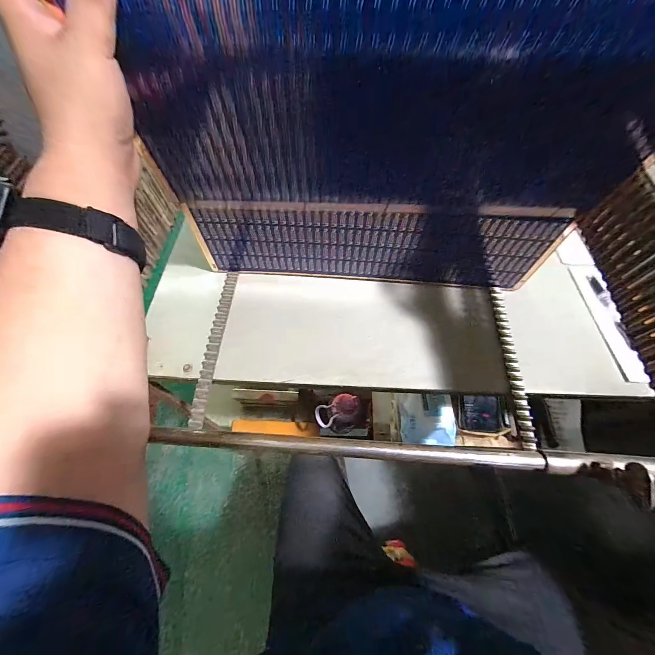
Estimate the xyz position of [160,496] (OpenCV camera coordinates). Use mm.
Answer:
(-606, 612, 1050)

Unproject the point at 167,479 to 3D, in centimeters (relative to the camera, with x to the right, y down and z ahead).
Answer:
(-59.7, 56.8, 108.2)

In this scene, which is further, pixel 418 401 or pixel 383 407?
pixel 383 407

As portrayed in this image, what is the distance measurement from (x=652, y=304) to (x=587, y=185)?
0.542 feet

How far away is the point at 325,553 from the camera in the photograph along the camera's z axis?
0.481 meters

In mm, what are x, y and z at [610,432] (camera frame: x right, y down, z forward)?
(517, 191, 531)

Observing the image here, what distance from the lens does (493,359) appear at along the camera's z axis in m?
0.438

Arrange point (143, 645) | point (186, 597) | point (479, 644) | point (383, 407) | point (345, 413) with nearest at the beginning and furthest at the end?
point (143, 645)
point (479, 644)
point (383, 407)
point (345, 413)
point (186, 597)

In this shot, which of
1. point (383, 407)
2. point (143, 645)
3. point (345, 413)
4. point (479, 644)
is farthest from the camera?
point (345, 413)

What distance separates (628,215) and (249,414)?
89.5 centimetres

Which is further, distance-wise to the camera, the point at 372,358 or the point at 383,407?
the point at 383,407

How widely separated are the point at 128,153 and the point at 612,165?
47.8 centimetres

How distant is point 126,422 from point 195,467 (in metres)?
1.106

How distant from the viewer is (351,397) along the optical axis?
2.417ft

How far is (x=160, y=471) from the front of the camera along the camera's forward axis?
3.550ft

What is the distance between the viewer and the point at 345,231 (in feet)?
1.348

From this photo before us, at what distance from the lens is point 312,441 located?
214 millimetres

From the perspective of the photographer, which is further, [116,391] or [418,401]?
[418,401]

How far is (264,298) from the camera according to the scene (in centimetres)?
48.4

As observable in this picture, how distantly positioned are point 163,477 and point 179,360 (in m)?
0.908

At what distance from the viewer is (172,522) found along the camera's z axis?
1014mm

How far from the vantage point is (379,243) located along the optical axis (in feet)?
1.399

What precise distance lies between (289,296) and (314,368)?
133 mm
